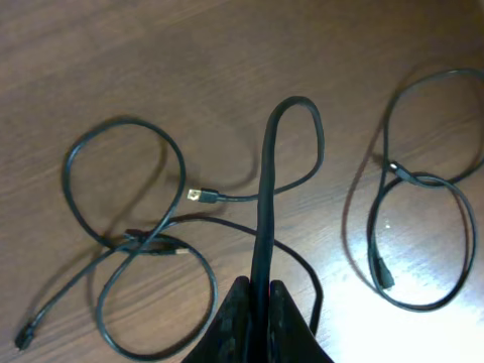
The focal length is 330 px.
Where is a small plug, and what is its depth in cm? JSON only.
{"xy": [204, 196], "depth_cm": 37.4}
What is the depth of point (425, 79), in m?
0.430
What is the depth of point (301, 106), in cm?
40.1
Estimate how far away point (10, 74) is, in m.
0.345
